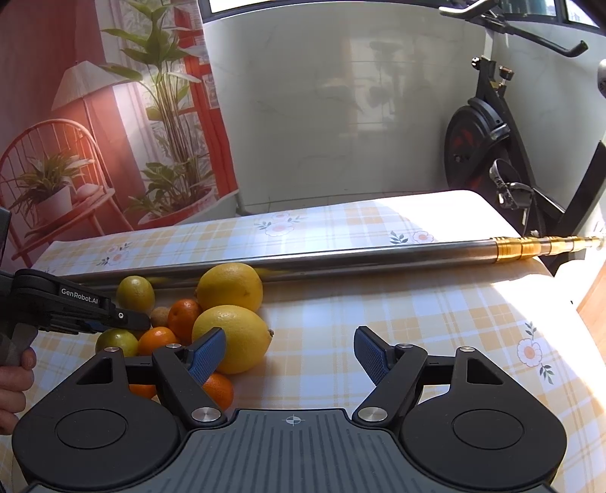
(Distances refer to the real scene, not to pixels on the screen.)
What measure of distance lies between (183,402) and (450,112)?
1.496 m

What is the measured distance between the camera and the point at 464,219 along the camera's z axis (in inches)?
13.64

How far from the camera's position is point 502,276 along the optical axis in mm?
252

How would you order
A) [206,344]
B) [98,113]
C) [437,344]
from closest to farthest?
[206,344], [437,344], [98,113]

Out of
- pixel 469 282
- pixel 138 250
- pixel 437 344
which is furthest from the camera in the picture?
pixel 138 250

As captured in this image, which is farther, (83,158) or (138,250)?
(83,158)

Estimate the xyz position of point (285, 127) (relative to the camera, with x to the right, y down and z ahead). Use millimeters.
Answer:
(-29, -641, 1207)

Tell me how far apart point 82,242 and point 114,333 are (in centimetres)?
39.9

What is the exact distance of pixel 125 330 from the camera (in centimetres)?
23.0

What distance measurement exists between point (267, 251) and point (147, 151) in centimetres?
80.4

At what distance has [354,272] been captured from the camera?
28.3cm

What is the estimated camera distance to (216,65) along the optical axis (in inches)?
39.38

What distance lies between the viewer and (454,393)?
0.198 ft

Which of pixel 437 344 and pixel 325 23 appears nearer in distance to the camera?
pixel 437 344

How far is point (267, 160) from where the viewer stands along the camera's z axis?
1.314 m

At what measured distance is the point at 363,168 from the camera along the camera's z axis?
132.9 centimetres

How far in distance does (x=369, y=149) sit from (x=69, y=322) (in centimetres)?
136.2

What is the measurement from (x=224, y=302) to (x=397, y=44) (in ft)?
4.306

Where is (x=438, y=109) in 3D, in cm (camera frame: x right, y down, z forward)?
(70.2, -74.6, 107.2)

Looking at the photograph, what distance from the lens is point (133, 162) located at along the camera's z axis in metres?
0.843

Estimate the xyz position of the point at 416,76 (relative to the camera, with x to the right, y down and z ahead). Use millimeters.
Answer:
(571, -863, 989)

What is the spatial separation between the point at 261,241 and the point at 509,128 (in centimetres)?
87.6

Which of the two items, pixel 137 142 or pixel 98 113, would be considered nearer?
pixel 98 113
